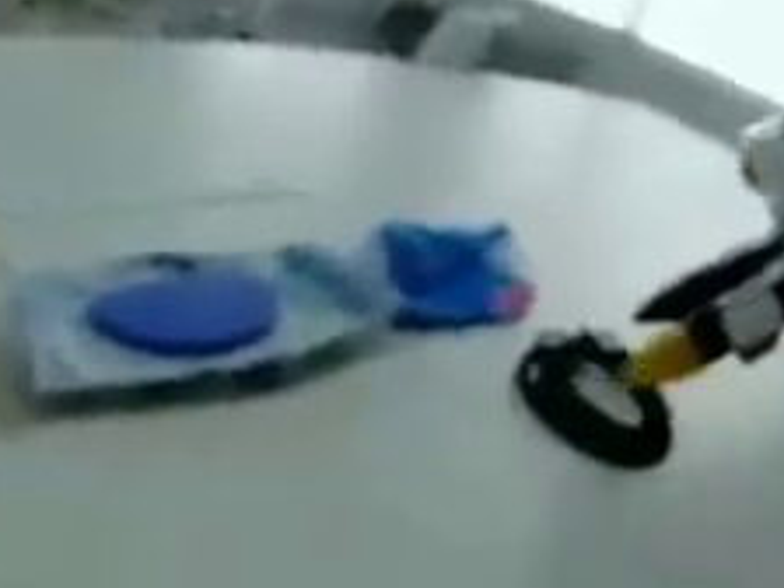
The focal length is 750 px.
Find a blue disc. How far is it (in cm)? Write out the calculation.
Location: (197, 313)
Opposite edges: (85, 313), (278, 313)
Span in pixels = 278 - 85 = 193 px
Real span ≈ 10.5 cm
Distance from the camera = focal length × real span / span in pixels = 750 × 10.5 / 193 = 40.8 cm
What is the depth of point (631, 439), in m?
0.394
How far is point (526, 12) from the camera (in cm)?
262.4
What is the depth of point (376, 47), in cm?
256.2
